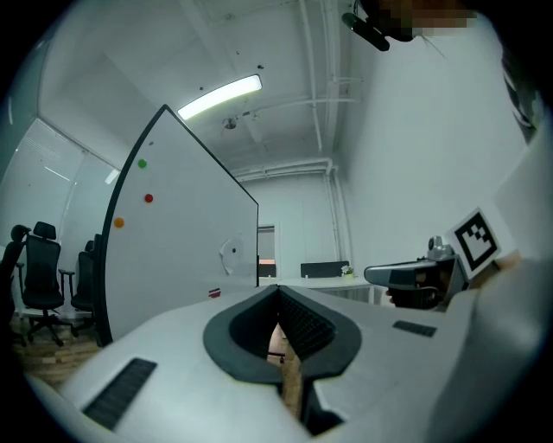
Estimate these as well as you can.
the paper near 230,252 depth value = 0.8 meters
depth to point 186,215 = 0.5 meters
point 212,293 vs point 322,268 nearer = point 212,293
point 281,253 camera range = 2.4 meters
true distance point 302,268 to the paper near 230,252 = 1.6 meters
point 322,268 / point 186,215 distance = 2.1 meters
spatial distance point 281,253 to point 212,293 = 1.8 meters
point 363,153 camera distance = 1.8 meters
